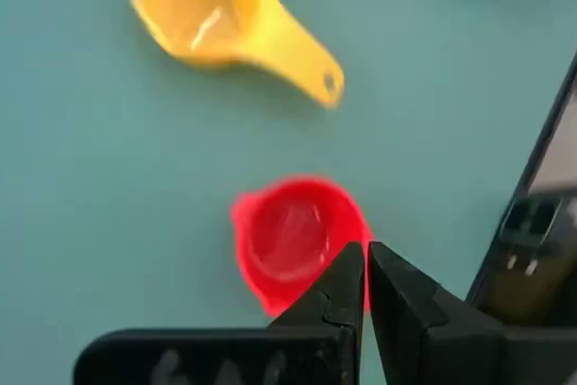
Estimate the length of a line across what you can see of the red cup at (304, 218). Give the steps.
Real size ~ 8.5 cm
Endpoints: (240, 270), (342, 188)
Size in pixels = sqrt((342 - 240)**2 + (270 - 188)**2) = 131 px
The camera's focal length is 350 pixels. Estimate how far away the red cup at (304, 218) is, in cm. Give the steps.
Depth = focal length * real size / size in pixels = 350 * 8.5 / 131 = 22.7 cm
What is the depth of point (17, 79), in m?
0.184
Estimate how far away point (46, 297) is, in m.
0.191
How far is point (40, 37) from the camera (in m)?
0.188
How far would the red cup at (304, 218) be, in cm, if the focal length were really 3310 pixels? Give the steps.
Depth = focal length * real size / size in pixels = 3310 * 8.5 / 131 = 214.8 cm
